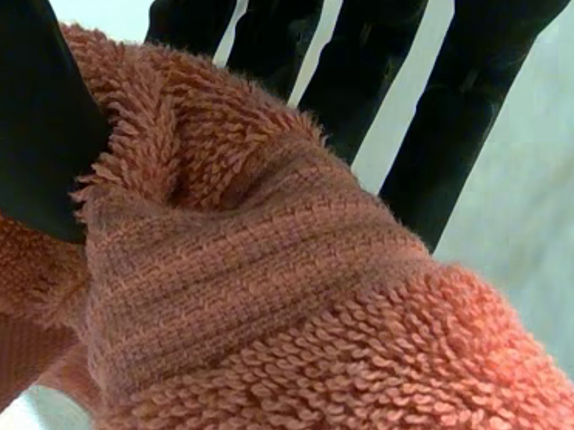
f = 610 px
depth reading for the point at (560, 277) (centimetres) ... 65.9
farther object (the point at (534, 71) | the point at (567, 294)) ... point at (534, 71)
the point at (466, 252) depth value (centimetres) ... 70.5
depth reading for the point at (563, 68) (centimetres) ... 75.5
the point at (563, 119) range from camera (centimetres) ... 73.0
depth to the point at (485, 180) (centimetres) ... 73.4
